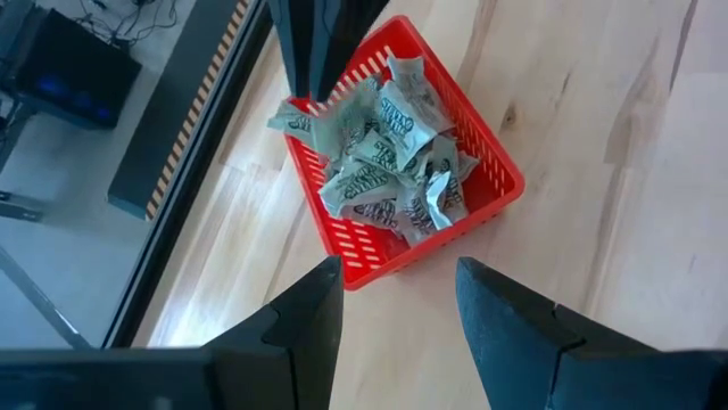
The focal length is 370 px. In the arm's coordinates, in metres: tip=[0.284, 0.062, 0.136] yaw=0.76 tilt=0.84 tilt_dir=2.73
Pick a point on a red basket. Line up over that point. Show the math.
Red basket: at (375, 254)
Going straight down, the gripper lands at: (474, 320)
Gap right in the image ~ -0.059 m
Gap up in the image ~ 0.047 m
Image right, in the arm's axes = (cos(yaw), sin(yaw)) = (cos(0.76), sin(0.76)) = (0.725, 0.689)
Image up, in the arm's axes = (-sin(yaw), cos(yaw)) = (-0.689, 0.725)
Move = gap right * image right + gap up * image up = -0.059 * (0.725, 0.689) + 0.047 * (-0.689, 0.725) = (-0.075, -0.007) m
New position = tip + move = (0.284, 0.062) + (-0.075, -0.007) = (0.209, 0.055) m
Distance to move = sqrt((-0.075)**2 + (-0.007)**2) = 0.075 m
Lined up before the move (within 0.02 m)? 0.075 >= 0.02, so no
